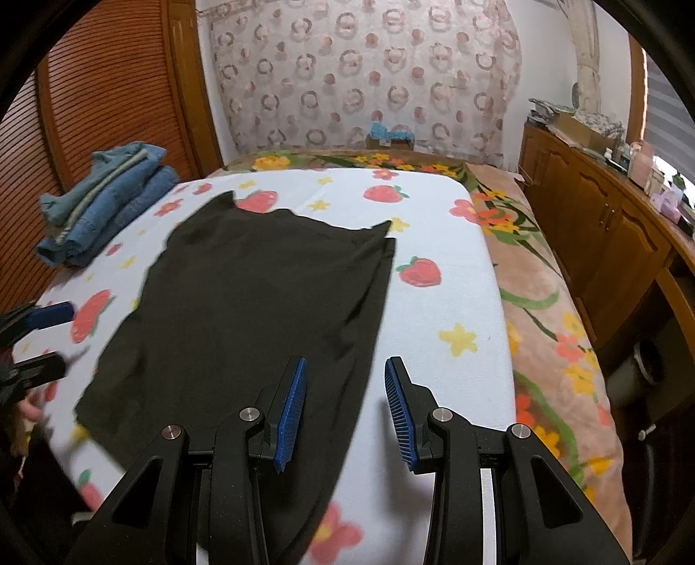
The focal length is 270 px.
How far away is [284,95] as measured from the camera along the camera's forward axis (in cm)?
157.2

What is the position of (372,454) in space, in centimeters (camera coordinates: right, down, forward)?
(1.5, 7.0, 11.9)

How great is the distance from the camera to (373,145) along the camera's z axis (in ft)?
5.51

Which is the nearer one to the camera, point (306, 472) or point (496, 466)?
point (496, 466)

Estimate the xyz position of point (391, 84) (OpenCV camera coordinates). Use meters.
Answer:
(0.335, -1.427, 1.426)

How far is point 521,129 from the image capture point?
55.66 inches

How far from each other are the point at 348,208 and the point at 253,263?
0.367ft

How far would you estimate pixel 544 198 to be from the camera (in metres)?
1.28

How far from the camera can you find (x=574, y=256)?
3.325ft

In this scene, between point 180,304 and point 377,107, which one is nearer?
point 180,304

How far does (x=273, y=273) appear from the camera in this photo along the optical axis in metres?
0.20

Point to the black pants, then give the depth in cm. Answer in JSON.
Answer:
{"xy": [260, 313], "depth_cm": 17.1}

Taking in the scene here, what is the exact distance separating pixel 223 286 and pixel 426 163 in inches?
44.61

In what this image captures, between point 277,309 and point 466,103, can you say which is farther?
point 466,103

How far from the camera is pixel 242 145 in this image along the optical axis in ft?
6.13

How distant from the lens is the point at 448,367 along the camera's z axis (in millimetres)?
141

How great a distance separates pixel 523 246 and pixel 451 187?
1.677 feet

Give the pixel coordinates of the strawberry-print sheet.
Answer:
[451,278]

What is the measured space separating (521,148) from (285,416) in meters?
2.24
